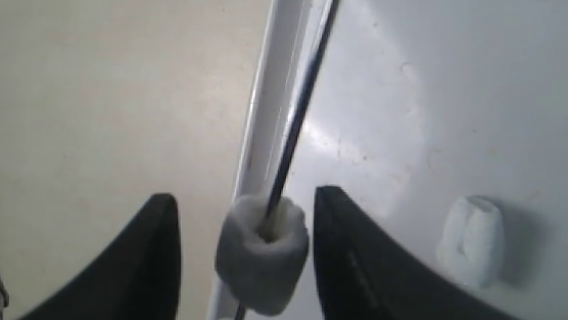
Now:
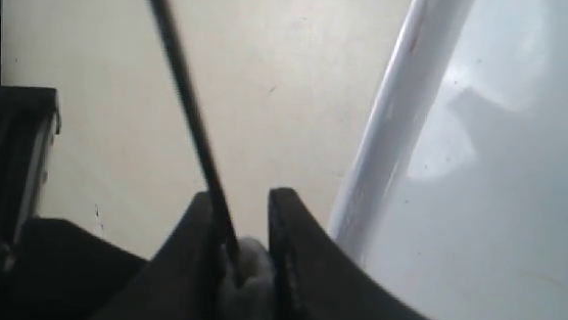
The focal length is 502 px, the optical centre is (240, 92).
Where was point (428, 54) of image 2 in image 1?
[262, 168]
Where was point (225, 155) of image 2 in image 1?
hidden
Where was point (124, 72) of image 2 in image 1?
[35, 185]
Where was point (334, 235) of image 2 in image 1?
[213, 319]
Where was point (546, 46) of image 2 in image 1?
[328, 162]
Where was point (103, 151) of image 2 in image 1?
[18, 263]
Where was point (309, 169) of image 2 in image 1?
[193, 263]
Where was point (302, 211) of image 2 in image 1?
on the gripper
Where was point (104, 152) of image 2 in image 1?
[19, 264]
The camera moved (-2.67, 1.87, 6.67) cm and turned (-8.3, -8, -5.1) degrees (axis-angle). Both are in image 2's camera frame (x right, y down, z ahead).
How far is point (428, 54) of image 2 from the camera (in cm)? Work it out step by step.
Match in image 1: (262, 168)
Lens distortion: small
Without the rotation = (262, 168) rotated by (8.3, 8, 5.1) degrees = (329, 100)
Shift in x = 329 - 428 = -99 px
Pixels from centre = 329 - 240 = 89 px
Depth = (focal length · move right - pixels from centre · move ahead) / shift = (502 · (-2.67) - 89 · 6.67) / (-99) = (-1340.34 - 593.63) / (-99) = -1933.97 / (-99) = 19.5 cm
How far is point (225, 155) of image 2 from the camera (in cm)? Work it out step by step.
Match in image 1: hidden, so can't triangulate
Estimated depth ≈ 30.9 cm
